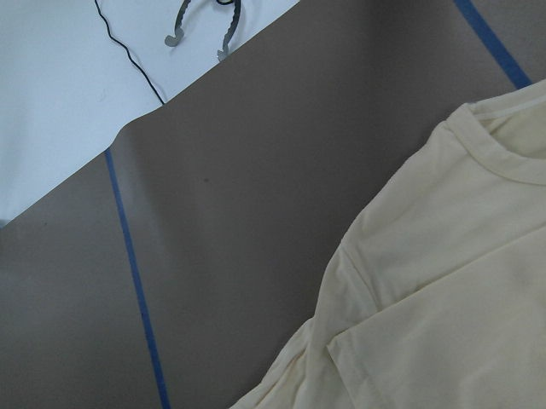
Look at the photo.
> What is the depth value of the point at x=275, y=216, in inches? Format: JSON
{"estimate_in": 14.4}
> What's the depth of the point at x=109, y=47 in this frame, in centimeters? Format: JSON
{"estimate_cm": 70.1}
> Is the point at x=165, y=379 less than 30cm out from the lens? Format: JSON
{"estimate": false}
